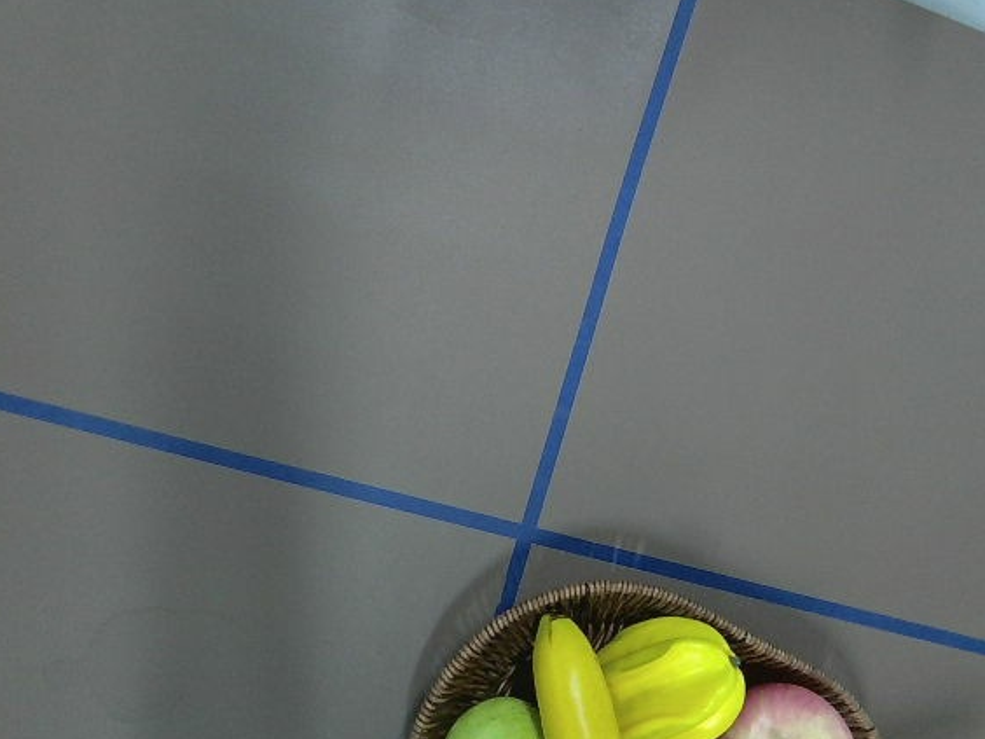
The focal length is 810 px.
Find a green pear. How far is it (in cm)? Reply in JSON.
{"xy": [502, 720], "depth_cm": 44.7}
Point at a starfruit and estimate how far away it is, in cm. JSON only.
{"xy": [673, 671], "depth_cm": 44.1}
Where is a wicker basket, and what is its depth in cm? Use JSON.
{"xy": [489, 666], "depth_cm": 47.9}
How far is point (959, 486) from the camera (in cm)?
54.6
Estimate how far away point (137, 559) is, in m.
0.463
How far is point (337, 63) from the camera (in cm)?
47.3
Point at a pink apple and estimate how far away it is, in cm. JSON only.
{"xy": [785, 715], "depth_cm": 46.1}
